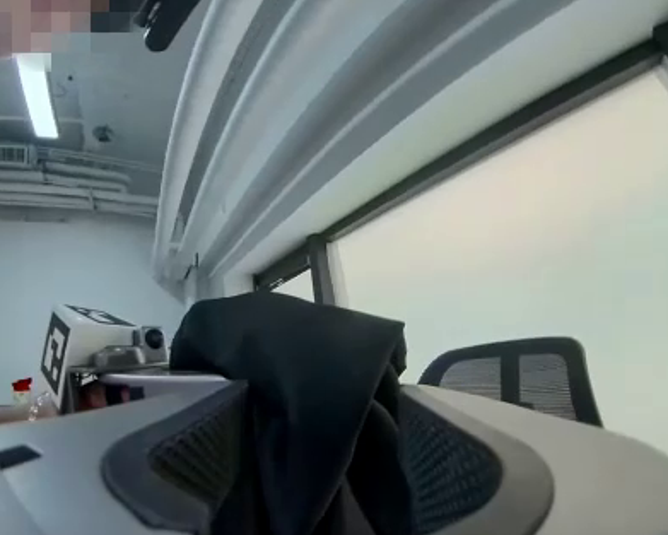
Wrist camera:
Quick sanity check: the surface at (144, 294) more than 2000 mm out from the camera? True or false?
True.
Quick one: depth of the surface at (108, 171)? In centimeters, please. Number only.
211.0
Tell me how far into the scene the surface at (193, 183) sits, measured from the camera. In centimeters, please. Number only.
265.6
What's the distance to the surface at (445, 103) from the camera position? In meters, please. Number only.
0.620
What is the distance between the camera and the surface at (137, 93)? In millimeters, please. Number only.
1646
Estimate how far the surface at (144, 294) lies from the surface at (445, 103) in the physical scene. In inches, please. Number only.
120.7
